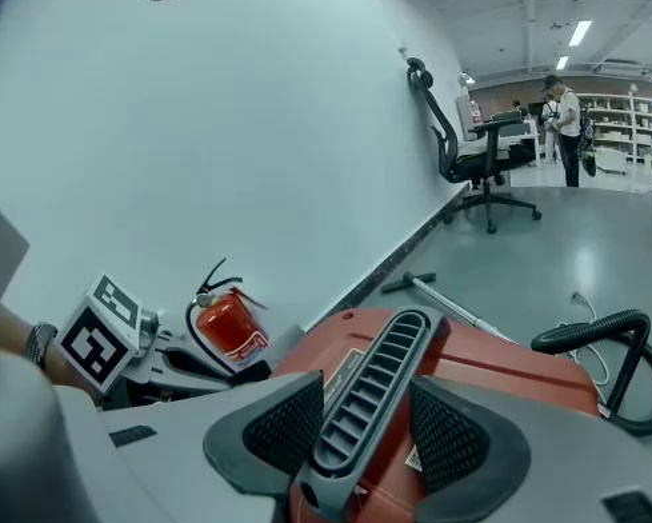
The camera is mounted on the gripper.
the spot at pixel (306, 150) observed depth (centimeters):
69.4
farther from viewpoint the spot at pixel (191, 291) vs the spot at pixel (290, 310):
spot at pixel (290, 310)
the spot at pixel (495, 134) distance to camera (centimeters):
72.8
